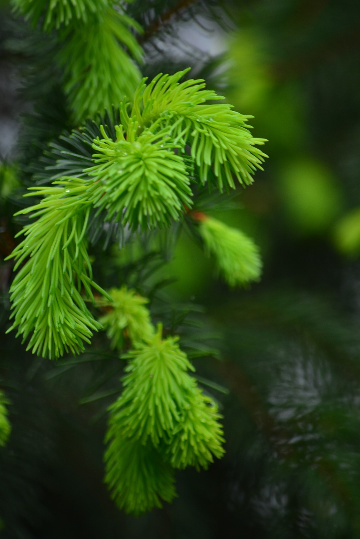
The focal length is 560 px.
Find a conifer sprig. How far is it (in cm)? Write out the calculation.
Pixel: (158, 426)
Opposite edges: (140, 512), (176, 337)
Apparent span = sqrt((176 - 140)**2 + (512 - 337)**2) = 179 px
True span ~ 7.4 cm
Depth = focal length * true span / apparent span = 560 * 7.4 / 179 = 23.2 cm
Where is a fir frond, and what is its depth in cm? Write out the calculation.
Pixel: (53, 273)
Opposite edges: (50, 357), (63, 181)
Apparent span = sqrt((63 - 50)**2 + (357 - 181)**2) = 176 px
True span ~ 6.7 cm
Depth = focal length * true span / apparent span = 560 * 6.7 / 176 = 21.3 cm
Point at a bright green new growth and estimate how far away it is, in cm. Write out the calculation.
Pixel: (130, 201)
Opposite edges: (12, 328), (225, 104)
Apparent span = sqrt((225 - 12)**2 + (328 - 104)**2) = 309 px
True span ~ 11.6 cm
Depth = focal length * true span / apparent span = 560 * 11.6 / 309 = 21.0 cm
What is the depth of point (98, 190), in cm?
20.2
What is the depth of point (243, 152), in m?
0.212
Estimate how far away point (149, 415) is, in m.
0.228
